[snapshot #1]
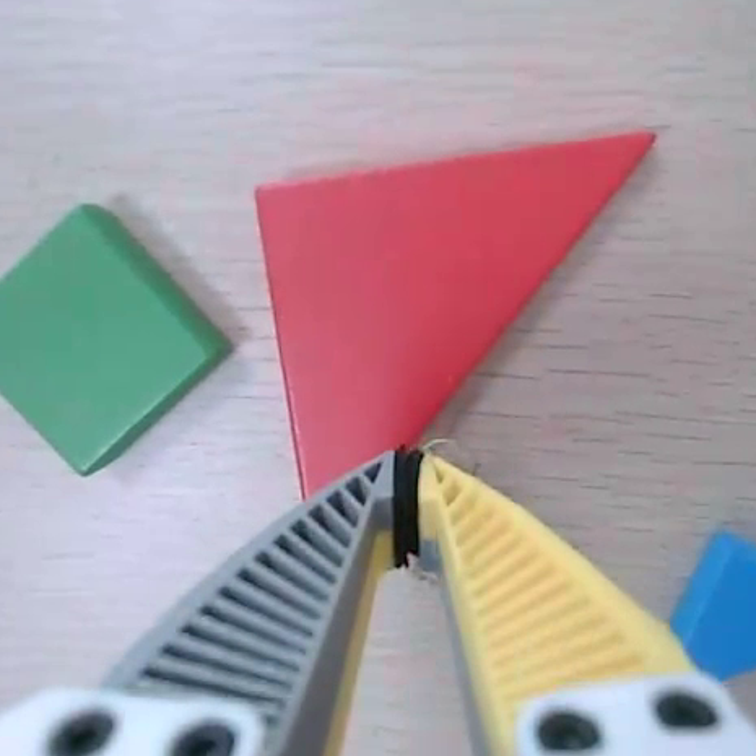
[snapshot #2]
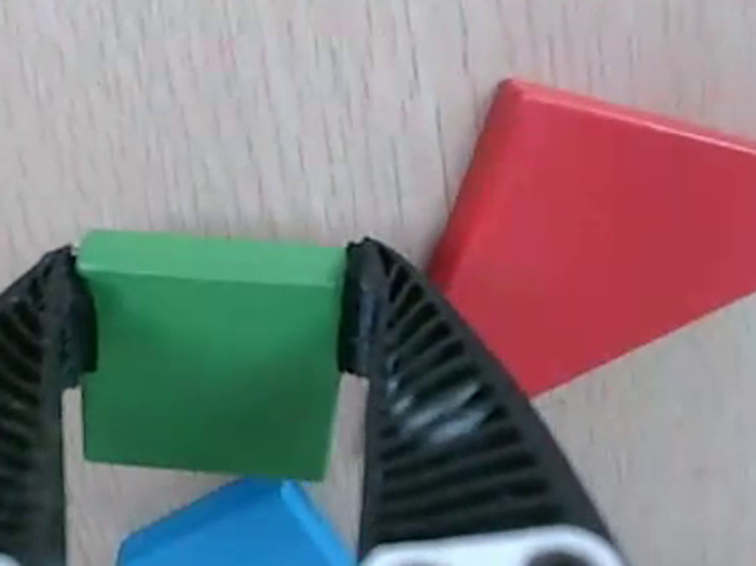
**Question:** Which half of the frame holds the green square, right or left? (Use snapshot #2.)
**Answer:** Left.

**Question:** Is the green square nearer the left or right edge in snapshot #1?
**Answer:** Left.

